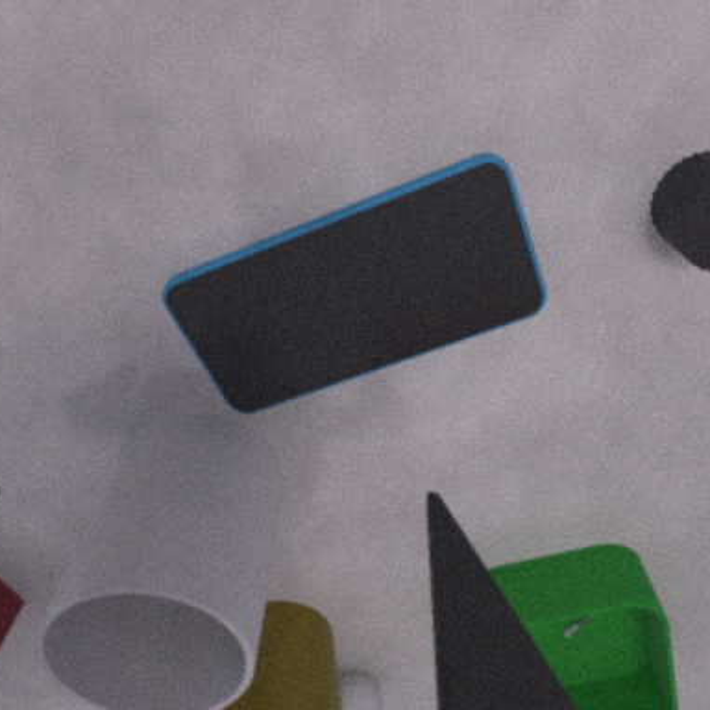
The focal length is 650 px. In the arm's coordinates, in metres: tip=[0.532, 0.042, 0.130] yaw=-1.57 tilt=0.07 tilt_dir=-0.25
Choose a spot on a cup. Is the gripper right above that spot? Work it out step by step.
Cup: pixel (293, 662)
Where the gripper would land: (286, 249)
Offset right in the picture ≈ -0.003 m
Offset up in the picture ≈ -0.213 m
Picture right, in the arm's axes = (cos(yaw), sin(yaw)) = (cos(-1.57), sin(-1.57)) = (0.001, -1.000)
Picture up, in the arm's axes = (-sin(yaw), cos(yaw)) = (1.000, 0.001)
Move = offset right × picture right + offset up × picture up = -0.003 × (0.001, -1.000) + (-0.213) × (1.000, 0.001) = (-0.213, 0.003) m
New position = tip + move = (0.532, 0.042) + (-0.213, 0.003) = (0.319, 0.045) m
Distance to move = √((-0.213)² + 0.003²) = 0.213 m
Lined up (within 0.02 m)? 0.213 ≥ 0.02, so no
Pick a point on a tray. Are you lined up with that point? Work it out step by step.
Tray: pixel (605, 644)
Where the gripper would land: (286, 249)
Offset right in the picture ≈ 0.181 m
Offset up in the picture ≈ -0.253 m
Picture right, in the arm's axes = (cos(yaw), sin(yaw)) = (cos(-1.57), sin(-1.57)) = (0.001, -1.000)
Picture up, in the arm's axes = (-sin(yaw), cos(yaw)) = (1.000, 0.001)
Move = offset right × picture right + offset up × picture up = 0.181 × (0.001, -1.000) + (-0.253) × (1.000, 0.001) = (-0.253, -0.181) m
New position = tip + move = (0.532, 0.042) + (-0.253, -0.181) = (0.279, -0.139) m
Distance to move = √((-0.253)² + (-0.181)²) = 0.311 m
Lined up (within 0.02 m)? 0.311 ≥ 0.02, so no
